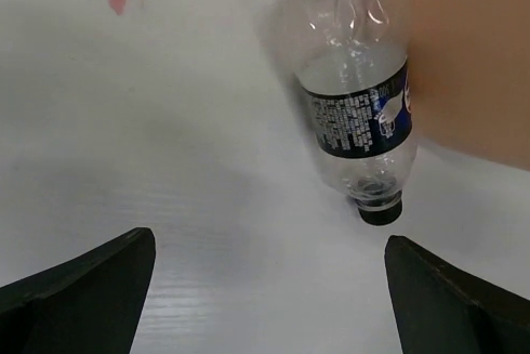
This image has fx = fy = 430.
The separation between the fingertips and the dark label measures 97 mm.
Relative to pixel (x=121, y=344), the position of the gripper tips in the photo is higher.
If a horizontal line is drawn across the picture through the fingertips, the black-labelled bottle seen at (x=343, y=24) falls above it.
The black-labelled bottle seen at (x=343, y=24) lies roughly 108 mm from the fingertips.
